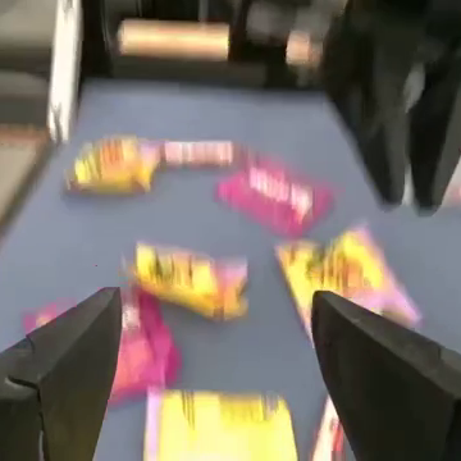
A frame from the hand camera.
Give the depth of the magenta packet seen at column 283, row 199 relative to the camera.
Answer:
345 mm
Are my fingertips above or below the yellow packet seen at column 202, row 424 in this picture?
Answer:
Above
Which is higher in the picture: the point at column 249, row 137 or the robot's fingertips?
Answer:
The point at column 249, row 137
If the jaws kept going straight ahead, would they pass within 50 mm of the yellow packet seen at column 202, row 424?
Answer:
Nope
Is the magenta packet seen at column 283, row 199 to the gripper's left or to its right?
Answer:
Right
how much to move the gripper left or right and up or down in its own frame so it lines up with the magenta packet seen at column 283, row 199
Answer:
73 mm right / 40 mm down
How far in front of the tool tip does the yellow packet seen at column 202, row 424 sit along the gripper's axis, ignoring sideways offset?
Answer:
70 mm
